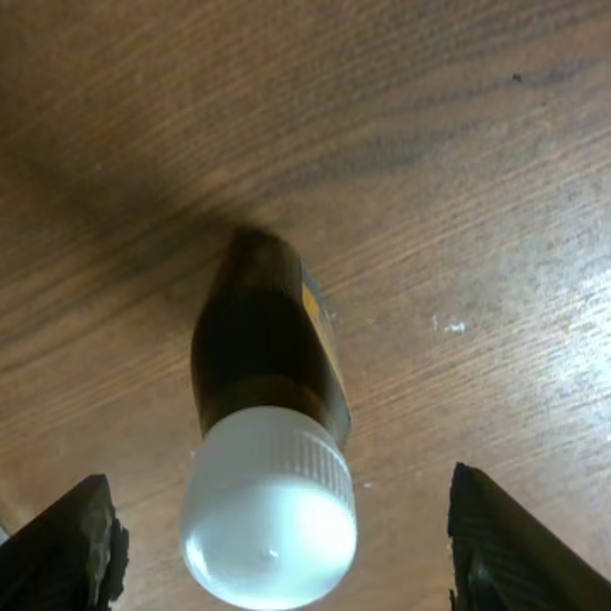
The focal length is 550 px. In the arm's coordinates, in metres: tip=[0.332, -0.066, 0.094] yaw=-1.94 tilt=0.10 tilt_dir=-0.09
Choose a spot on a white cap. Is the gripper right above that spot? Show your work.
White cap: pixel (270, 503)
Going straight down, the gripper lands at: (258, 505)
Gap right in the picture: about 0.002 m
Gap up in the picture: about 0.006 m
Picture right, in the arm's axes = (cos(yaw), sin(yaw)) = (cos(-1.94), sin(-1.94)) = (-0.361, -0.933)
Picture up, in the arm's axes = (-sin(yaw), cos(yaw)) = (0.933, -0.361)
Move = gap right * picture right + gap up * picture up = 0.002 * (-0.361, -0.933) + 0.006 * (0.933, -0.361) = (0.005, -0.004) m
Goal = tip + move = (0.332, -0.066) + (0.005, -0.004) = (0.337, -0.070) m
Distance to move = sqrt(0.005^2 + (-0.004)^2) = 0.006 m
Lined up (within 0.02 m)? 0.006 < 0.02, so yes
